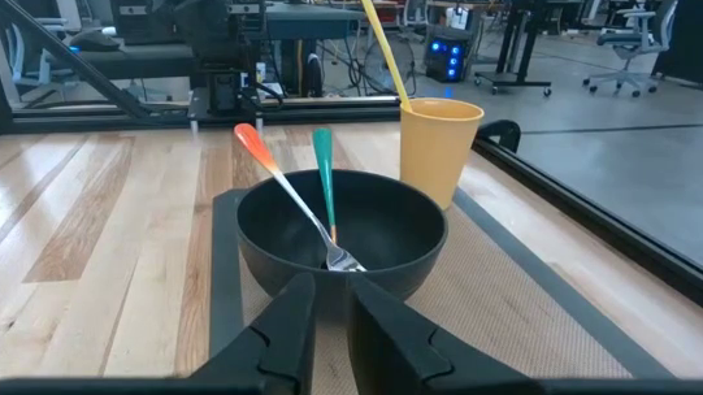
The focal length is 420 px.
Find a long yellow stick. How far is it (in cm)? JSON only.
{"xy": [386, 52], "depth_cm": 39.0}
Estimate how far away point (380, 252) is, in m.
0.338
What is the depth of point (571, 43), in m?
5.390
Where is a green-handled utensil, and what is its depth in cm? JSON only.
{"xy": [322, 140], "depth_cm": 36.3}
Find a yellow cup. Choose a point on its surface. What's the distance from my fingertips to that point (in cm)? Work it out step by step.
Where the fingertips would meet: pixel (331, 290), depth ≈ 10.9 cm
Yellow cup: pixel (441, 124), depth ≈ 38.9 cm
Forward = object depth - fingertip depth = 38.9 - 10.9 = 28.0 cm
Right of the fingertips ≈ 12.9 cm
Down from the fingertips ≈ -10.6 cm
Distance = sqrt(forward^2 + right^2 + down^2) = sqrt(28.0^2 + 12.9^2 + (-10.6)^2) = 32.6 cm
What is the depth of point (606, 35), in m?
4.560
